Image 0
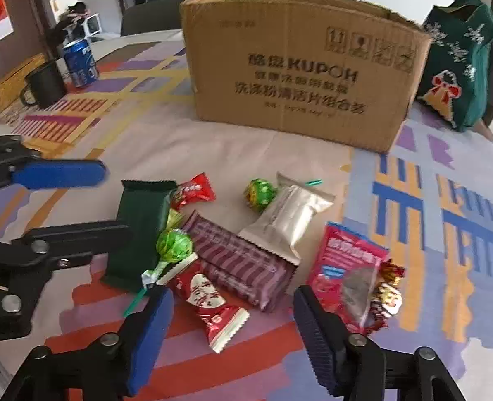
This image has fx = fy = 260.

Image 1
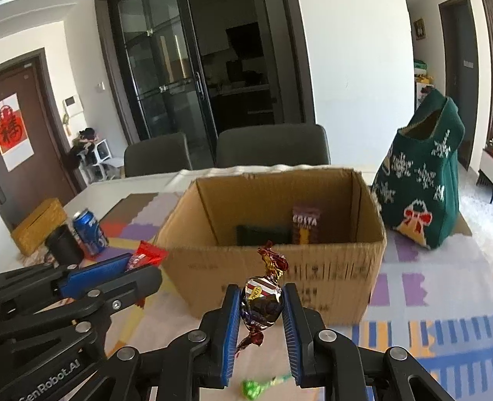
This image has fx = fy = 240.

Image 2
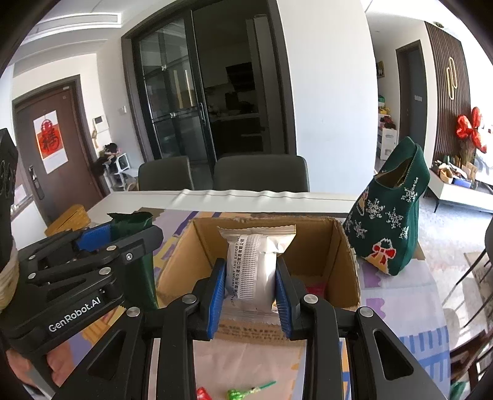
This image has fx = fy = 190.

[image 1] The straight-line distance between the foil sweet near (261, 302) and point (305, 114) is 136.1 centimetres.
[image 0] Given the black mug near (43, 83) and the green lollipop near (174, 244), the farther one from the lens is the black mug.
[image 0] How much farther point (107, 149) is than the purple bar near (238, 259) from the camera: 10.1 centimetres.
